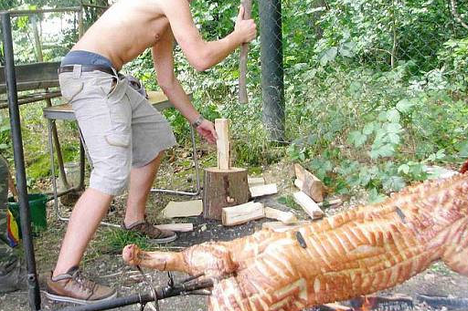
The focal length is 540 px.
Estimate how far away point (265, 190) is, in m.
4.78
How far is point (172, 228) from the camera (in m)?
4.30
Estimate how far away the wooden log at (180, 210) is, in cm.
462.5
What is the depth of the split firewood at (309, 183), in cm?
450.0
